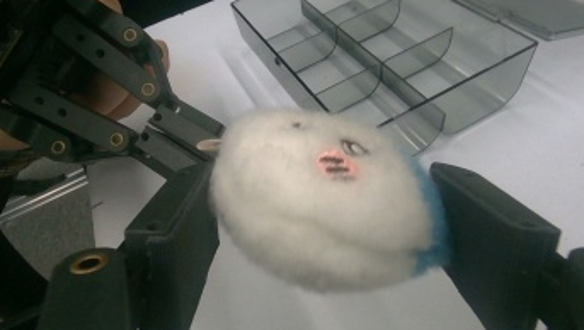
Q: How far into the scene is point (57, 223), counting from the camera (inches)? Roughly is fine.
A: approx. 45 inches
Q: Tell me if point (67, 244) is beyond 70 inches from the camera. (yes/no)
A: no
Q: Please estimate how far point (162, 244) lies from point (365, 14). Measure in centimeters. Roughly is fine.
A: approx. 28 centimeters
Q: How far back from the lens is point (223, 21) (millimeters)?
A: approx. 368 millimeters
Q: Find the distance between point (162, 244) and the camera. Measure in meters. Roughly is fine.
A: approx. 0.06 meters
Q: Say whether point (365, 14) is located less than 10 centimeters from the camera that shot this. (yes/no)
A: no
